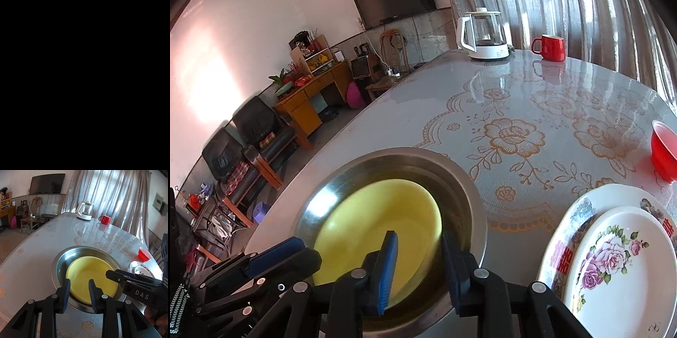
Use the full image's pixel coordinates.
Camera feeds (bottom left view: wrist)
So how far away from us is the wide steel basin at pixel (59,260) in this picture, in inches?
6.3 inches
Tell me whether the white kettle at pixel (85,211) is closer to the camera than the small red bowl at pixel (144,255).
no
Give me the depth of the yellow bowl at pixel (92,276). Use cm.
17.8 centimetres
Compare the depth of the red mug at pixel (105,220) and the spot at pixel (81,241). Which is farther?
the red mug at pixel (105,220)
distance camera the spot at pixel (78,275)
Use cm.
17.1 centimetres
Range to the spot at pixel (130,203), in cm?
135.1 centimetres
